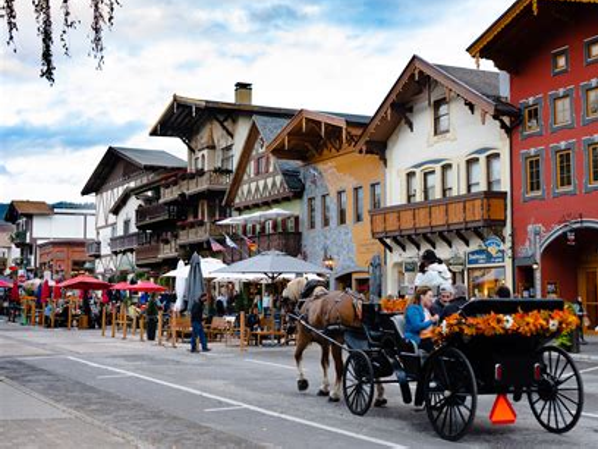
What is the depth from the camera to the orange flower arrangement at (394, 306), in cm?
1282.8
